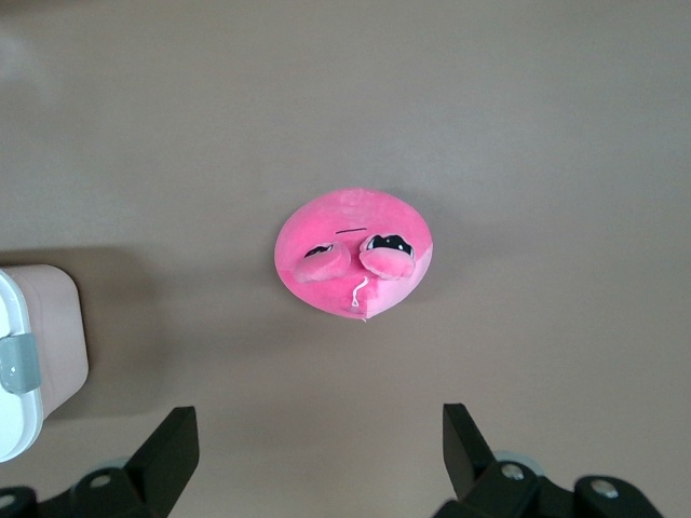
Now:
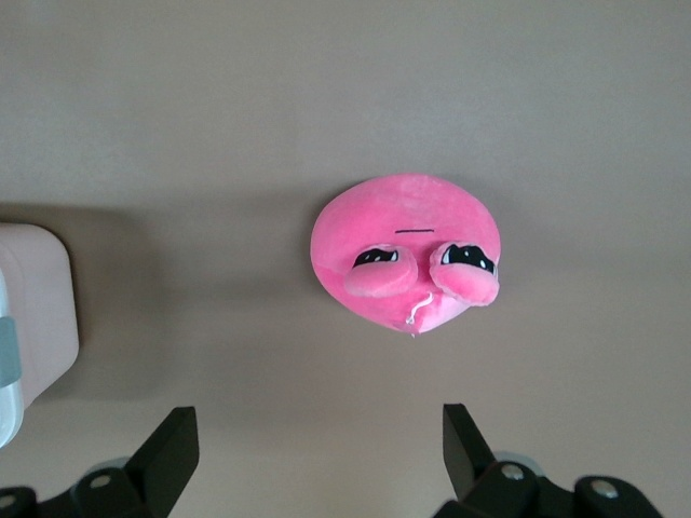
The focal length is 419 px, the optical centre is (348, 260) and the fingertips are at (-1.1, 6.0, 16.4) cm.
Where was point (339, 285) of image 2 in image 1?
[297, 282]
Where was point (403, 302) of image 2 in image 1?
[346, 289]
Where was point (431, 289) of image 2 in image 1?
[367, 275]
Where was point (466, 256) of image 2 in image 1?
[388, 242]
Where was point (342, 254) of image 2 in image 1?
[295, 255]
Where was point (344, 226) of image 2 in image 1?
[296, 233]
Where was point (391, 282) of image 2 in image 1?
[325, 265]
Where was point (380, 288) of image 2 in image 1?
[317, 271]
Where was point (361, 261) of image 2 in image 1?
[306, 256]
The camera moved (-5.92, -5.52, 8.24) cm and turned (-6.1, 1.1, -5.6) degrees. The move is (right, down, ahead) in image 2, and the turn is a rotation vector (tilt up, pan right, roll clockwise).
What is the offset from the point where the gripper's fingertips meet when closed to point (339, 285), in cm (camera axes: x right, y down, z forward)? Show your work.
Match in image 1: (297, 282)
Lens distortion: small
Corrected for the turn = (297, 282) rotated by (6.1, -1.1, 5.6) degrees = (289, 232)
Parallax in y = 232 − 285 = -53 px
Pixels from centre = 232 − 260 = -28 px
Depth = (focal length × move down − pixels from centre × move ahead) / parallax = (419 × (-5.52) − (-28) × 8.24) / (-53) = (-2312.88 − (-230.72)) / (-53) = -2082.16 / (-53) = 39.3 cm
Right of the camera = (x − centre x) × depth / focal length = (339 − 348) × 39.3 / 419 = -0.8 cm
Down from the camera = (y − centre y) × depth / focal length = (285 − 260) × 39.3 / 419 = 2.3 cm
From the fingertips = (right, down, depth) − fingertips = (-0.8, 2.3, 39.3) − (-1.1, 6.0, 16.4) = (0.3, -3.7, 22.9) cm
Would the fingertips close on that exact spot? no
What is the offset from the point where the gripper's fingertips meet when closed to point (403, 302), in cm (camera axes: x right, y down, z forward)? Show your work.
Match in image 1: (346, 289)
Lens distortion: small
Corrected for the turn = (346, 289) rotated by (6.1, -1.1, 5.6) degrees = (337, 244)
Parallax in x = 337 − 403 = -66 px
Pixels from centre = 337 − 348 = -11 px
Depth = (focal length × move right − pixels from centre × move ahead) / parallax = (419 × (-5.92) − (-11) × 8.24) / (-66) = (-2480.48 − (-90.64)) / (-66) = -2389.84 / (-66) = 36.2 cm
Right of the camera = (x − centre x) × depth / focal length = (403 − 348) × 36.2 / 419 = 4.8 cm
Down from the camera = (y − centre y) × depth / focal length = (302 − 260) × 36.2 / 419 = 3.6 cm
From the fingertips = (right, down, depth) − fingertips = (4.8, 3.6, 36.2) − (-1.1, 6.0, 16.4) = (5.9, -2.4, 19.8) cm
Would the fingertips close on that exact spot? no
